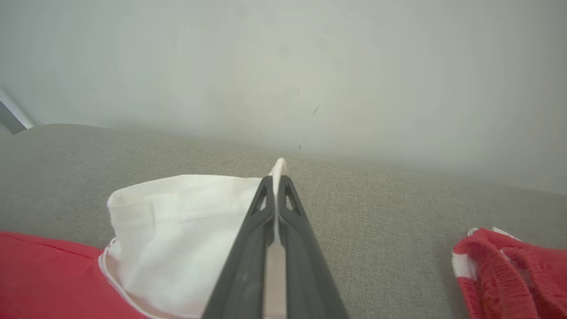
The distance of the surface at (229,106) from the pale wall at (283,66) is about 0.152 m.
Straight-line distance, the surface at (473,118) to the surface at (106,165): 0.549 m.
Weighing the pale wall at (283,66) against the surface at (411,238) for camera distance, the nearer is the surface at (411,238).
